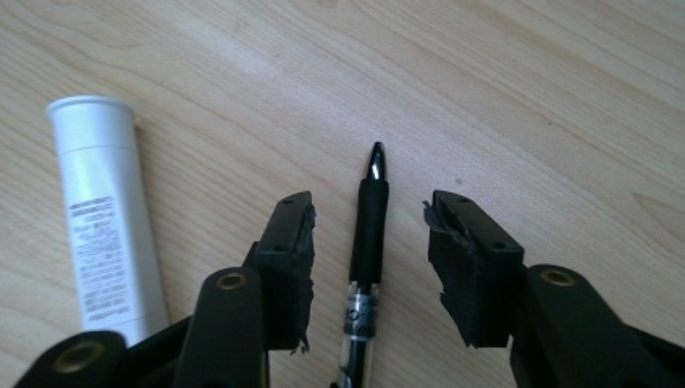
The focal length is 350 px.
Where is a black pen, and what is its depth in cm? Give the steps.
Location: (367, 248)
Opposite edges: (350, 263), (380, 268)
Span in the image = √((380 − 350)² + (268 − 263)²) = 30 px
Real span ≈ 1.1 cm
Distance = focal length × real span ÷ span in the image = 350 × 1.1 ÷ 30 = 12.8 cm
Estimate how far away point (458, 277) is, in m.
0.08
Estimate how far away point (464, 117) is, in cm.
15.1
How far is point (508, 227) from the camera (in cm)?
14.2
